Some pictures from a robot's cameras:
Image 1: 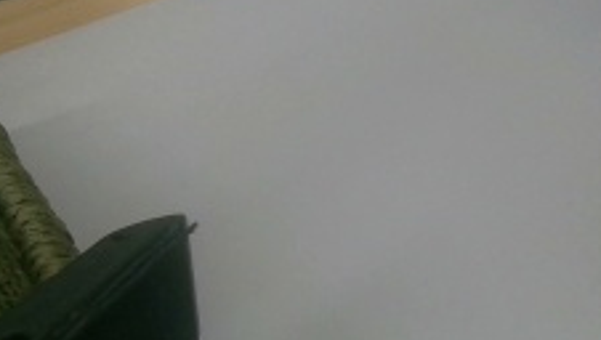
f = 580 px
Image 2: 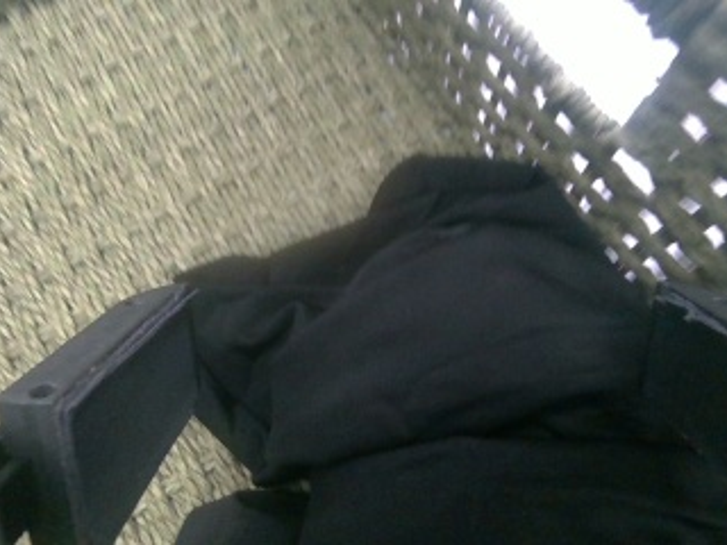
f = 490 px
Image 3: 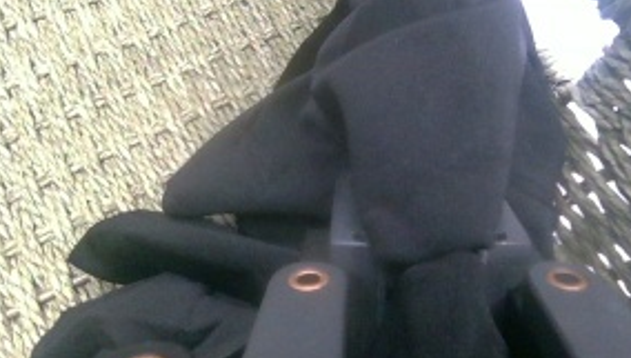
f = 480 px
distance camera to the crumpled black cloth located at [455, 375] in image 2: 119 millimeters
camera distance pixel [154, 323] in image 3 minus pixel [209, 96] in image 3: -71 millimeters
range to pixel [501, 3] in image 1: 404 millimeters
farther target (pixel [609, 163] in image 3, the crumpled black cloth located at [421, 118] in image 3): pixel [609, 163] in image 3
